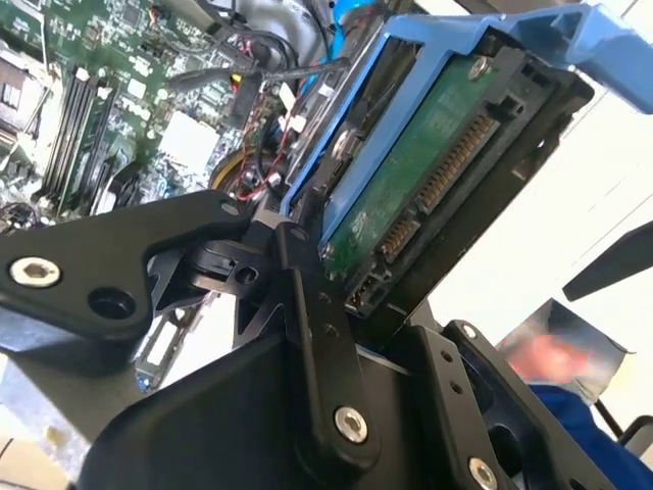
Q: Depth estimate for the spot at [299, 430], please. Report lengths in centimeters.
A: 6.6 centimeters
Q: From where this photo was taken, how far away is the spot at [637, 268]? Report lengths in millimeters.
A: 602 millimeters
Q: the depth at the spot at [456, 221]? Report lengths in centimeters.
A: 9.6 centimeters
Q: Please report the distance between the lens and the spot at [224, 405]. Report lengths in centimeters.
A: 6.7 centimeters
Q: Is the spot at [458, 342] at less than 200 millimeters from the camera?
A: yes
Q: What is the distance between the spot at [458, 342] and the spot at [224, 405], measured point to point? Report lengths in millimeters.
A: 75 millimeters
